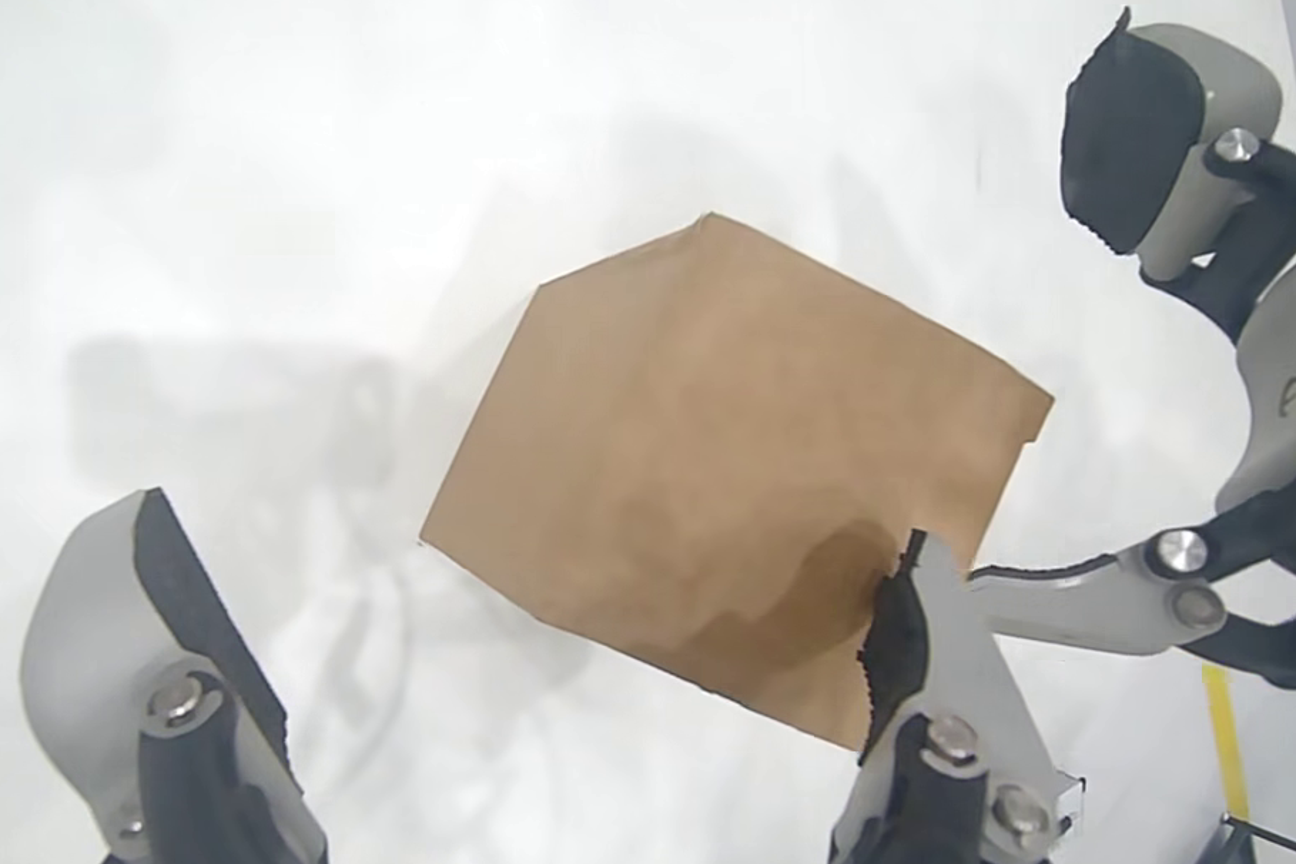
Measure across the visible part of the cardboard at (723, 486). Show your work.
Real span: about 7.6 cm
Edges: (637, 657), (832, 271)
Span in pixels = sqrt((832 - 637)^2 + (657 - 271)^2) = 432 px
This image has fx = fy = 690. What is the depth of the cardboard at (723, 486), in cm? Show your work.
Depth = focal length * real span / span in pixels = 690 * 7.6 / 432 = 12.1 cm
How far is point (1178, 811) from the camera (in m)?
1.656
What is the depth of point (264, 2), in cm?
15.0
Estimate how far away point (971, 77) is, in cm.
25.6
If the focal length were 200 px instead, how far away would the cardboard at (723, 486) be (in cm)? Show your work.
Depth = focal length * real span / span in pixels = 200 * 7.6 / 432 = 3.5 cm
